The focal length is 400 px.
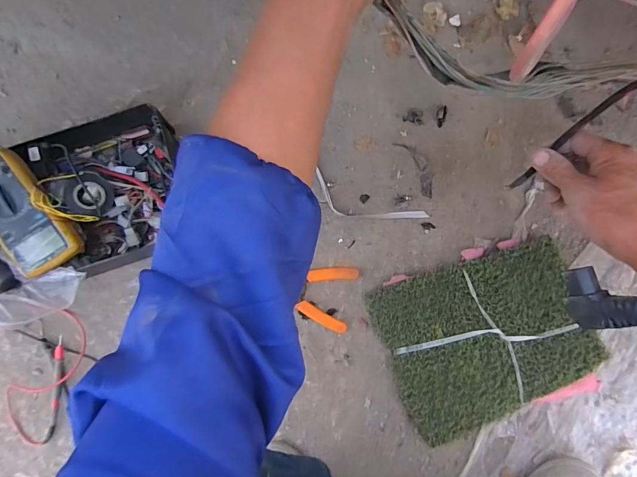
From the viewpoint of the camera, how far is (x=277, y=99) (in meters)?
0.26

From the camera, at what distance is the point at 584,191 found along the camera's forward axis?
1.145 ft

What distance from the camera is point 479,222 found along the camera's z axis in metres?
0.64

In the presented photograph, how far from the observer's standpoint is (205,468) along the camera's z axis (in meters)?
0.18

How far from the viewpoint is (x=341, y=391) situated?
60.9 cm

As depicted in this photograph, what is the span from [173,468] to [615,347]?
0.69m

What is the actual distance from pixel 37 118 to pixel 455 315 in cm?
77.5

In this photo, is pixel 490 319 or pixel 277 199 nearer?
pixel 277 199

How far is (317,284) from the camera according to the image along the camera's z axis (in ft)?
2.12

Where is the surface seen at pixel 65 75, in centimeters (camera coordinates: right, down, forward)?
(-44.7, -29.0, 72.3)

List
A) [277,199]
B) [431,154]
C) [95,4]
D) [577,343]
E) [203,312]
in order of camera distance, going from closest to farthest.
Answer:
1. [203,312]
2. [277,199]
3. [577,343]
4. [431,154]
5. [95,4]

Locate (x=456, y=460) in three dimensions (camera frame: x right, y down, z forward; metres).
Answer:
(0.209, 0.335, 0.590)

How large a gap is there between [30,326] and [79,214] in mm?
201

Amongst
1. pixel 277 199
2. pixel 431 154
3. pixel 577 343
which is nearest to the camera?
pixel 277 199

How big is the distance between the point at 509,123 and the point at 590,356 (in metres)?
0.39

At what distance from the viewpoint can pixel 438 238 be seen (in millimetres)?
645

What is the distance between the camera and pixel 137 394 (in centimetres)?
18.6

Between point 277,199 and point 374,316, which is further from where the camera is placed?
point 374,316

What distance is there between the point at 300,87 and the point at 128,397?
204 mm

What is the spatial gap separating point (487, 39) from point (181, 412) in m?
0.77

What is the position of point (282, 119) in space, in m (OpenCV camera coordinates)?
(-0.023, -0.078, 0.260)

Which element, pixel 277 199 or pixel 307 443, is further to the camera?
pixel 307 443

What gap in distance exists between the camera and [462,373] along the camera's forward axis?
56.9cm
